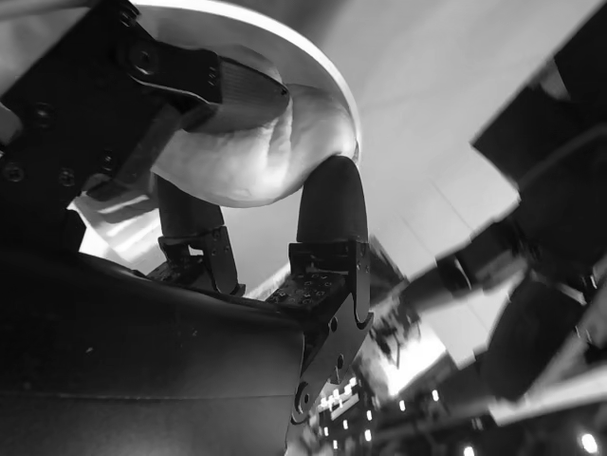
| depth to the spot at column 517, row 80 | 21 in |
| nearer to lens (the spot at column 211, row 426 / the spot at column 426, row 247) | the spot at column 211, row 426 |
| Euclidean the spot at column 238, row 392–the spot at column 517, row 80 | 24 in |
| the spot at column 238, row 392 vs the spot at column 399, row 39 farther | the spot at column 399, row 39 |
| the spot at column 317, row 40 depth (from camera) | 10 in |
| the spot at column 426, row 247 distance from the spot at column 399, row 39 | 98 in |
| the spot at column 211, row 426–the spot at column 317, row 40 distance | 9 in |
